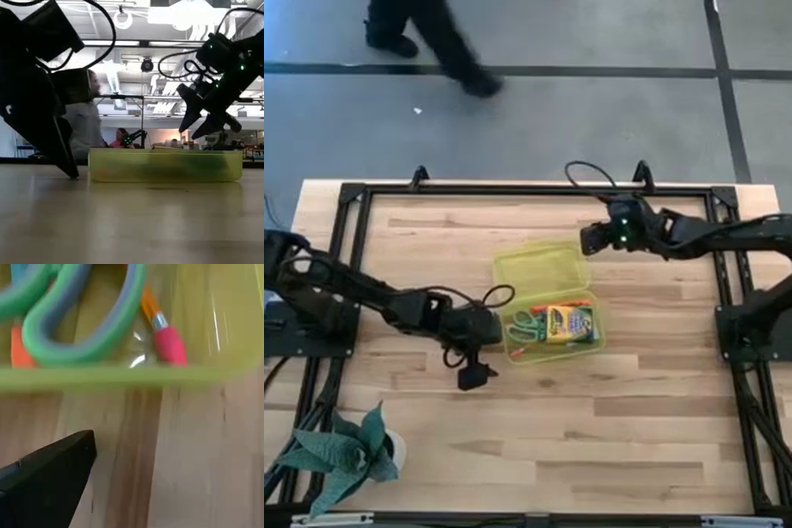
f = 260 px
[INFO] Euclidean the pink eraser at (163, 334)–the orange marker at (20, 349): 5.9 centimetres
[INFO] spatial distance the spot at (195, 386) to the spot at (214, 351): 2.2 centimetres
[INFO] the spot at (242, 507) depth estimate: 11.4 centimetres
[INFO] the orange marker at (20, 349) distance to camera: 10.8 centimetres
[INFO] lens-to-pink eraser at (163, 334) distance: 11.7 centimetres
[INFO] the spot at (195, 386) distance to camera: 12.4 centimetres
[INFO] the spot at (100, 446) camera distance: 11.5 centimetres
